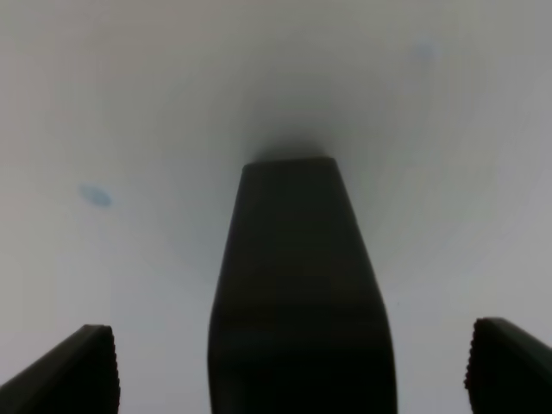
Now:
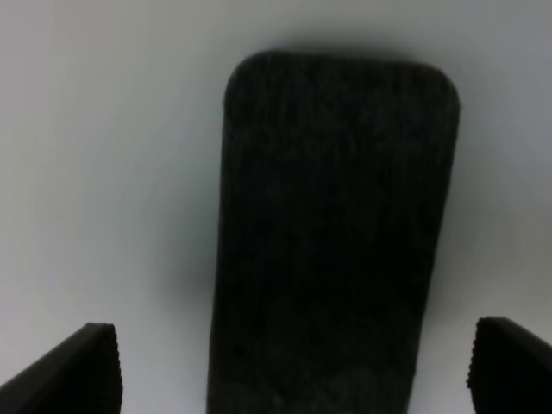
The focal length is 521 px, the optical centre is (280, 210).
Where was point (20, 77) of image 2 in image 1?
out of view
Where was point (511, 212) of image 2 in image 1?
out of view
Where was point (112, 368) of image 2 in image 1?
on the gripper
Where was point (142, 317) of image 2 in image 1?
out of view
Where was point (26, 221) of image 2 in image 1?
out of view
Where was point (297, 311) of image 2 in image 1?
out of view
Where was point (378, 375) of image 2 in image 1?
out of view
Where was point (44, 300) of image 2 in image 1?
out of view
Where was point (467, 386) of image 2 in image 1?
on the gripper
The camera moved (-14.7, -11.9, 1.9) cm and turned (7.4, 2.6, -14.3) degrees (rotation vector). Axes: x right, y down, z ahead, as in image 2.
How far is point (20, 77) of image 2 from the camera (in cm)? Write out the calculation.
In image 1: out of view, so can't triangulate
Depth ≈ 12.7 cm
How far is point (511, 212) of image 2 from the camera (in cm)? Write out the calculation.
In image 1: out of view, so can't triangulate
Depth ≈ 13.0 cm
